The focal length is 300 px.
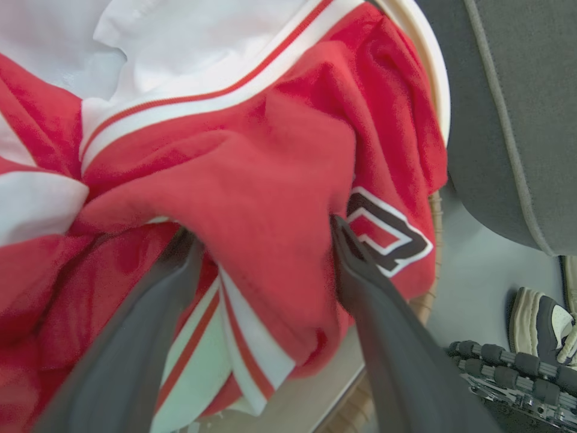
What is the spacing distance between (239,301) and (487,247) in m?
0.548

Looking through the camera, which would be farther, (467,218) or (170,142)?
(467,218)

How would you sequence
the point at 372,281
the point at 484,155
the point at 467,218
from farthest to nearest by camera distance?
the point at 467,218
the point at 484,155
the point at 372,281

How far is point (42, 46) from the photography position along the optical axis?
126 millimetres

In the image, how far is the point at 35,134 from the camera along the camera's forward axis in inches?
3.67

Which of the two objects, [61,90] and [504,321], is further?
[504,321]

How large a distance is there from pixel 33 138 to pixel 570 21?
363 mm

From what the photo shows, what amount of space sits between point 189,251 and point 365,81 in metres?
0.098

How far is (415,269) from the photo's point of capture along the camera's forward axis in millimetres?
117

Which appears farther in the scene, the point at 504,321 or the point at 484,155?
the point at 504,321

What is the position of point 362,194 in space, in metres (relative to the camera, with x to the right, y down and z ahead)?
(0.027, -0.008, 0.112)

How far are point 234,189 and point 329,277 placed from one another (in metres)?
0.040

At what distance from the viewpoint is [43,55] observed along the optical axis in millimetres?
128

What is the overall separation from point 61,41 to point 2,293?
0.432 feet

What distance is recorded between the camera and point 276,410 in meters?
0.126

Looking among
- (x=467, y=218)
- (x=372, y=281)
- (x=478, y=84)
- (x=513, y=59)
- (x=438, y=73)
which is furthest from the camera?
(x=467, y=218)

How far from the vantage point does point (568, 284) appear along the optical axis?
73.2cm

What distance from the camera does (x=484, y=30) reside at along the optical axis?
274mm

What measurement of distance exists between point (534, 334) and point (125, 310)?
0.664 metres

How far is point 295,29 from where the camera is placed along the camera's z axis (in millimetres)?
129

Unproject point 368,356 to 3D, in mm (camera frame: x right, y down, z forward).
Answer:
(19, 34, 73)

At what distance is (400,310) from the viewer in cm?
7.1

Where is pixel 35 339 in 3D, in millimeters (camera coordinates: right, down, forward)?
(-88, 43, 92)
